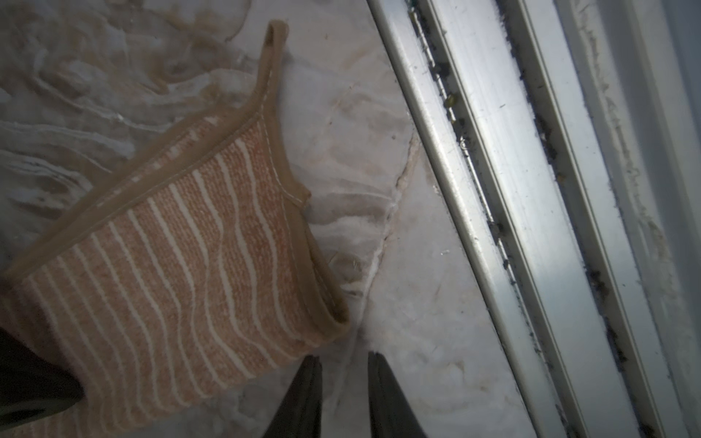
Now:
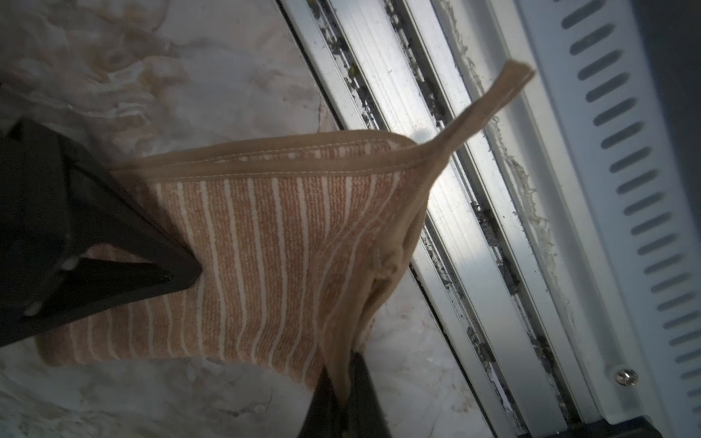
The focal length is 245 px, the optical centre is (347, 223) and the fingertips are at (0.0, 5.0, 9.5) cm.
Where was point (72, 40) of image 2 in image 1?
[132, 45]
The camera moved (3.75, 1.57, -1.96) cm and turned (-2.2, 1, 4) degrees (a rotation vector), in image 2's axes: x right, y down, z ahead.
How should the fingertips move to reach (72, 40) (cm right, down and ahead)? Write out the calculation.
Same point in image 1: (132, 45)
Lens distortion: small
Corrected for the turn = (132, 45) rotated by (2.2, -1, -4) degrees = (105, 44)
Parallax in x = 105 - 72 = 33 px
Pixels from centre = 105 - 347 = -242 px
Depth = (focal length * move right - pixels from centre * move ahead) / parallax = (245 * 3.75 - (-242) * (-1.96)) / 33 = (918.75 - 474.32) / 33 = 444.43 / 33 = 13.5 cm
Right of the camera: about -15.1 cm
Down from the camera: about -9.5 cm
From the fingertips = (right, down, depth) - fingertips = (-15.1, -9.5, 13.5) - (0.0, 5.0, 9.5) = (-15.1, -14.5, 4.0) cm
Between the fingers? no
